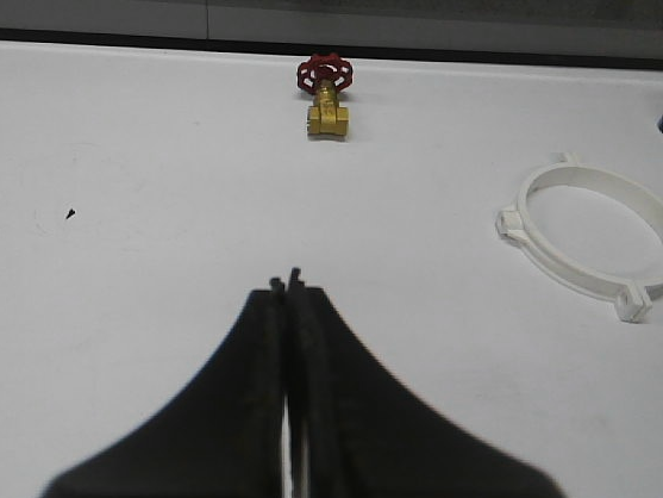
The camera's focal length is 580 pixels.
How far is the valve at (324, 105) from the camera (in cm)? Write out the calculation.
True size ≈ 7.3 cm
Edges: (324, 56), (324, 135)
Apparent size = 135 − 56 = 79 px
Depth = focal length × true size ÷ apparent size = 580 × 7.3 ÷ 79 = 53.6 cm
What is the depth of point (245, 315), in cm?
11.1
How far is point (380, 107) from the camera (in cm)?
54.8
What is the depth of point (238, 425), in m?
0.07
